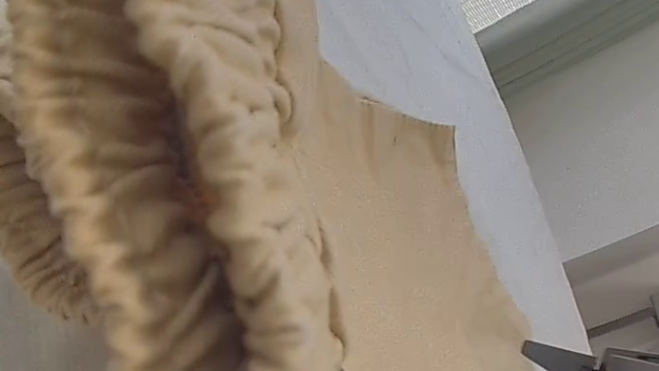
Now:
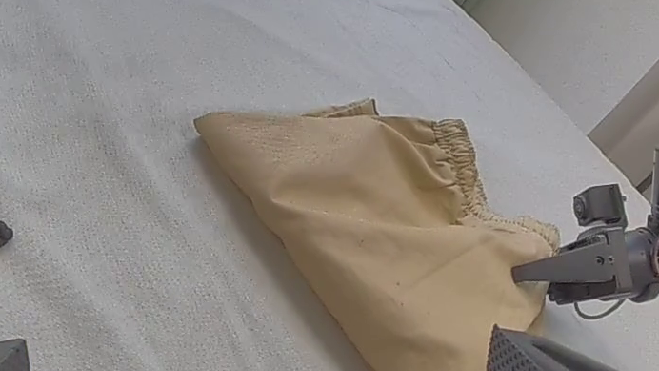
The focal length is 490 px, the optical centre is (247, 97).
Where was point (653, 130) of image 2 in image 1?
[610, 290]
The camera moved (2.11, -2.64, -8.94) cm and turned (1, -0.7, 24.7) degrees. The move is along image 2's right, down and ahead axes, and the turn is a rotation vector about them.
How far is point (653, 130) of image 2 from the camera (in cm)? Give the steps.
Same point in image 1: (610, 290)
Lens distortion: too large to triangulate
Depth by eye ≈ 193.5 cm
